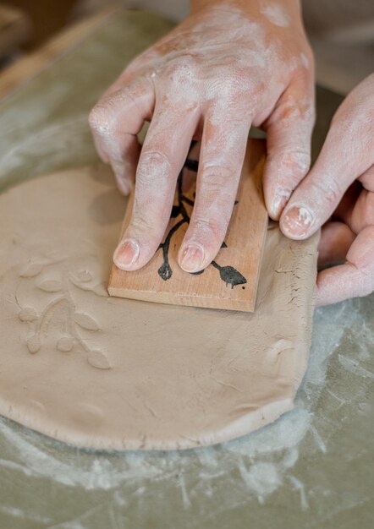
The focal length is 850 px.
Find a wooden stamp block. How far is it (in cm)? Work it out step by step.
Location: (227, 263)
Edges: (144, 300), (264, 158)
Span in the image = √((264 - 144)² + (300 - 158)²) = 186 px
True span ≈ 7.6 cm
Distance from the camera = focal length × true span / span in the image = 850 × 7.6 / 186 = 34.7 cm
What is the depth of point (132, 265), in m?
0.346
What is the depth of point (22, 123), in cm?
46.1
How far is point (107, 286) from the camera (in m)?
0.357
